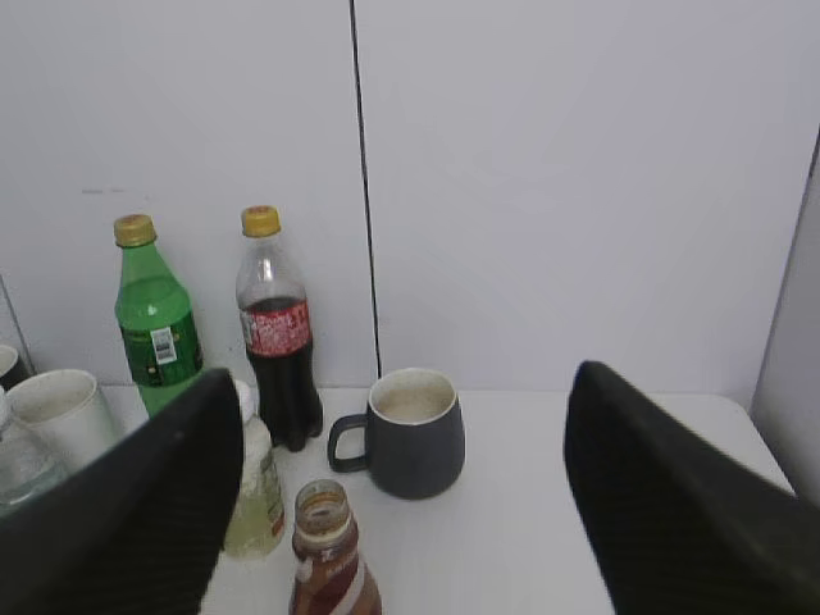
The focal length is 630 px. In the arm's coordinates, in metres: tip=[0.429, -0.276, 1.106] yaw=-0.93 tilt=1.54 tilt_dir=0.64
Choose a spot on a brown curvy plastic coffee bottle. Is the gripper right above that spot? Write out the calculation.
Brown curvy plastic coffee bottle: pixel (335, 583)
Going straight down, the gripper lands: below the image
Error right in the image ≈ -0.052 m
Error up in the image ≈ 0.143 m
Image right, in the arm's axes = (cos(yaw), sin(yaw)) = (cos(-0.93), sin(-0.93)) = (0.598, -0.802)
Image up, in the arm's axes = (-sin(yaw), cos(yaw)) = (0.802, 0.598)
Move = error right × image right + error up × image up = -0.052 × (0.598, -0.802) + 0.143 × (0.802, 0.598) = (0.084, 0.127) m
Goal = tip + move = (0.429, -0.276) + (0.084, 0.127) = (0.513, -0.149) m
Distance to move = √(0.084² + 0.127²) = 0.152 m
Lined up (within 0.02 m)? 0.152 ≥ 0.02, so no
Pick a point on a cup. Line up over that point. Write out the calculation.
Cup: pixel (423, 460)
Going straight down, the gripper lands: below the image
Error right in the image ≈ 0.001 m
Error up in the image ≈ 0.300 m
Image right, in the arm's axes = (cos(yaw), sin(yaw)) = (cos(-0.93), sin(-0.93)) = (0.598, -0.802)
Image up, in the arm's axes = (-sin(yaw), cos(yaw)) = (0.802, 0.598)
Move = error right × image right + error up × image up = 0.001 × (0.598, -0.802) + 0.300 × (0.802, 0.598) = (0.241, 0.179) m
Goal = tip + move = (0.429, -0.276) + (0.241, 0.179) = (0.670, -0.097) m
Distance to move = √(0.241² + 0.179²) = 0.300 m
Already lined up (within 0.02 m)? 0.300 ≥ 0.02, so no
